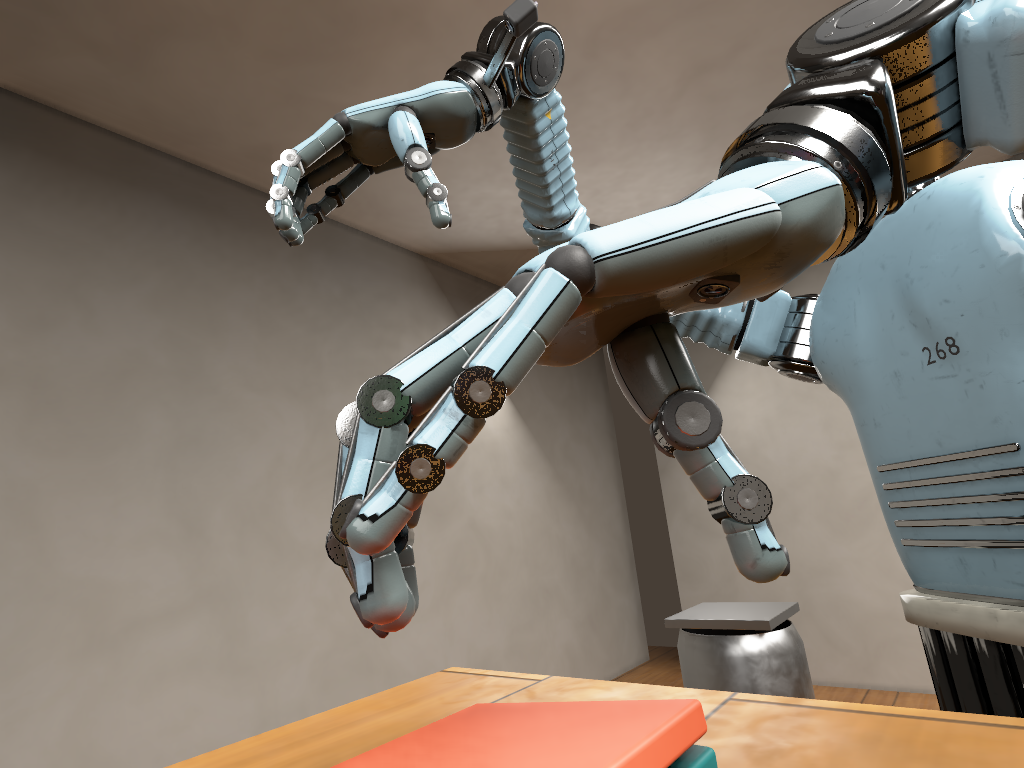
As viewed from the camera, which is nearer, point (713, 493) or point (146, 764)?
point (713, 493)

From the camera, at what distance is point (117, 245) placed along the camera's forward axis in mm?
2194

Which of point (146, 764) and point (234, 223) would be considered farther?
point (234, 223)

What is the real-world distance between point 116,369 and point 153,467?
386 mm

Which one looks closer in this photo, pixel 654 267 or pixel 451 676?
pixel 654 267

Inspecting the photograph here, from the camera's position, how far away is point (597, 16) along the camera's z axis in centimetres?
199.4

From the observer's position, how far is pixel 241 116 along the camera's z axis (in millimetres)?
2274

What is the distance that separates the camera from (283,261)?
2.750m

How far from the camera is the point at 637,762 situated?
144 mm

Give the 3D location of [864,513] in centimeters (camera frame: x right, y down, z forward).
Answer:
(210.0, 77.1, 336.9)

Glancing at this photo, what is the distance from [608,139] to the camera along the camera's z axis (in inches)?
104.08

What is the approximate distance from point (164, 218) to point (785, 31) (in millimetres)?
2576

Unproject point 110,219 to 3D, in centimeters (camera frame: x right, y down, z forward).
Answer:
(-155.9, -63.9, 219.7)

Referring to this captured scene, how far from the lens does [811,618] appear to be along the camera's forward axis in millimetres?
3474

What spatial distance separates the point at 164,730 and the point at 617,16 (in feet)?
9.653

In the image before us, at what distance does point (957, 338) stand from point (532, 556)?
11.164 feet

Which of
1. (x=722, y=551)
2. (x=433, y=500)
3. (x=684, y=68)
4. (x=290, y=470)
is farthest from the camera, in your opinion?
(x=722, y=551)

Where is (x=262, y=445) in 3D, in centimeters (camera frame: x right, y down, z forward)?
(-108.0, 26.6, 244.8)

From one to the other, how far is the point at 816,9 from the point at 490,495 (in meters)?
2.790

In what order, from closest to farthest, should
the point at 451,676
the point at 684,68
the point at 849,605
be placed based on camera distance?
the point at 451,676
the point at 684,68
the point at 849,605

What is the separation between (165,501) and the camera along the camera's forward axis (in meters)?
2.110

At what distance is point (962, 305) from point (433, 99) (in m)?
0.477

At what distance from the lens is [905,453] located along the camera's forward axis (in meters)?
0.532
